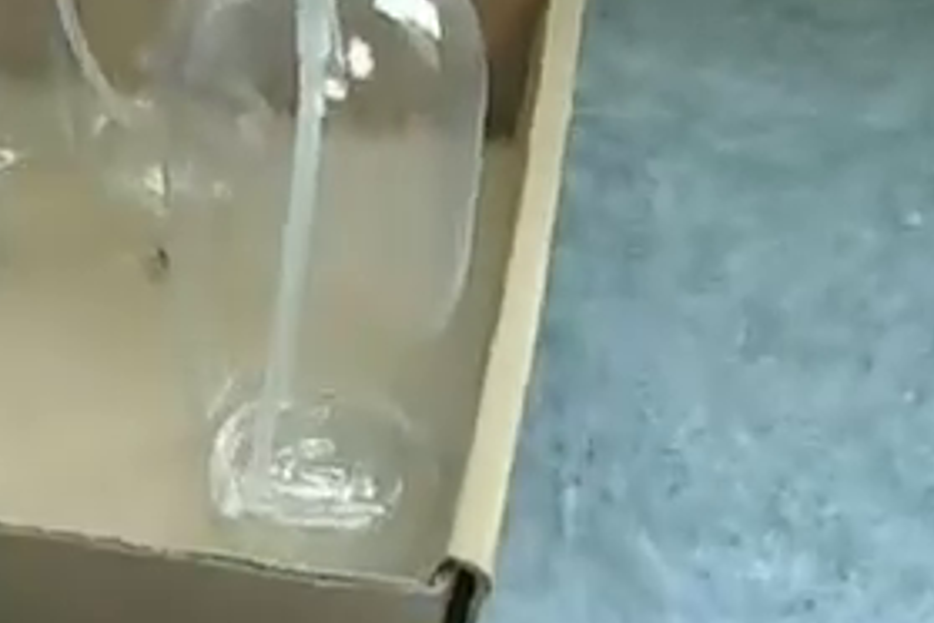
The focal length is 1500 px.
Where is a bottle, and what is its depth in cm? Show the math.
Location: (323, 78)
Endpoints: (156, 78), (483, 100)
Size in the image = sqrt((483 - 156)**2 + (100 - 78)**2) = 328 px
True size ~ 4.3 cm
Depth = focal length * true size / size in the image = 1500 * 4.3 / 328 = 19.7 cm
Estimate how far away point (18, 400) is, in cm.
25.8
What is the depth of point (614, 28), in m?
0.341
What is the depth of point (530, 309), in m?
0.216
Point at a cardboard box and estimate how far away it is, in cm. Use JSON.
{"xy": [61, 581], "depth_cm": 19.9}
